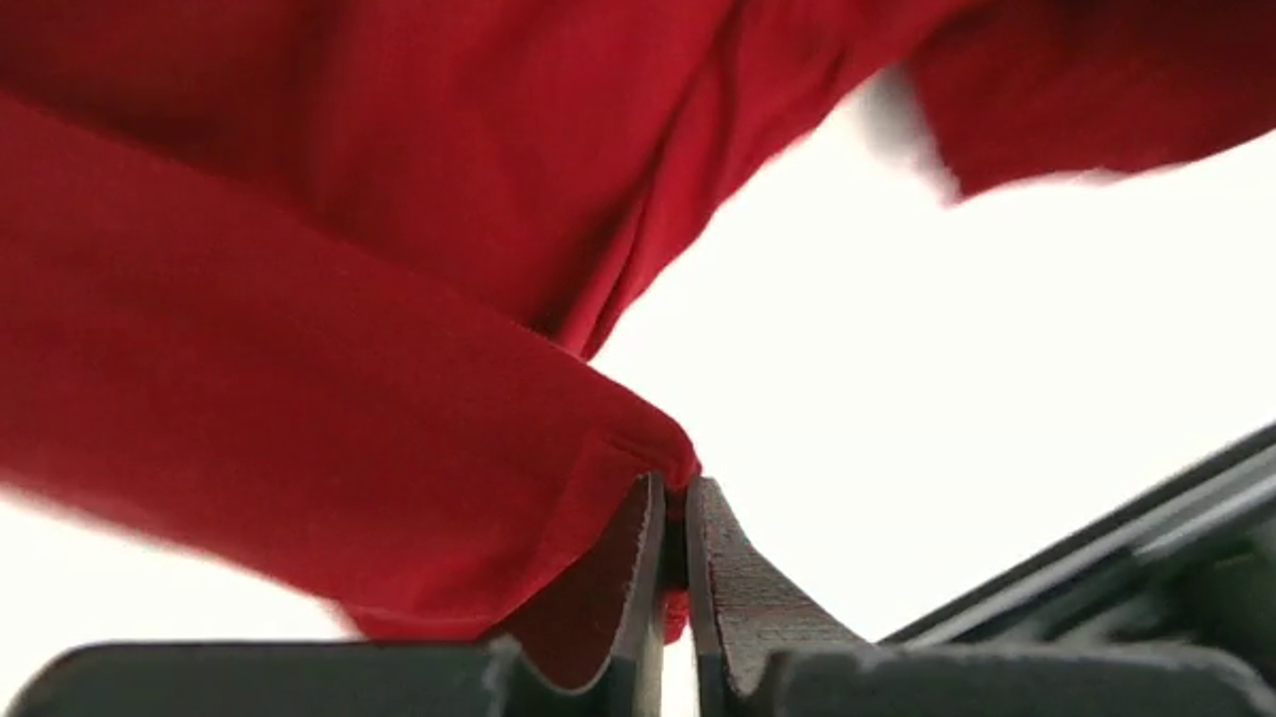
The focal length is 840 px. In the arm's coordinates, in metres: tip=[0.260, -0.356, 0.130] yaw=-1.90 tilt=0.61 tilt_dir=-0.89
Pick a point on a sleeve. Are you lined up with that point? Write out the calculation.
Sleeve: pixel (228, 384)
Where the gripper would land if it went straight down: (632, 433)
Gap right in the image ≈ -0.079 m
Gap up in the image ≈ 0.006 m
Image right, in the arm's axes = (cos(yaw), sin(yaw)) = (cos(-1.90), sin(-1.90)) = (-0.323, -0.946)
Image up, in the arm's axes = (-sin(yaw), cos(yaw)) = (0.946, -0.323)
Move = gap right · image right + gap up · image up = -0.079 · (-0.323, -0.946) + 0.006 · (0.946, -0.323) = (0.031, 0.073) m
Goal = tip + move = (0.260, -0.356) + (0.031, 0.073) = (0.291, -0.283) m
Distance to move = √(0.031² + 0.073²) = 0.079 m
Lined up (within 0.02 m)? 0.079 ≥ 0.02, so no
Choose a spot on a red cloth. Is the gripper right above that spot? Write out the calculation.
Red cloth: pixel (356, 139)
Where the gripper would land if it went straight down: (632, 433)
Gap right in the image ≈ -0.046 m
Gap up in the image ≈ 0.055 m
Image right, in the arm's axes = (cos(yaw), sin(yaw)) = (cos(-1.90), sin(-1.90)) = (-0.323, -0.946)
Image up, in the arm's axes = (-sin(yaw), cos(yaw)) = (0.946, -0.323)
Move = gap right · image right + gap up · image up = -0.046 · (-0.323, -0.946) + 0.055 · (0.946, -0.323) = (0.067, 0.026) m
Goal = tip + move = (0.260, -0.356) + (0.067, 0.026) = (0.327, -0.330) m
Distance to move = √(0.067² + 0.026²) = 0.072 m
Lined up (within 0.02 m)? 0.072 ≥ 0.02, so no
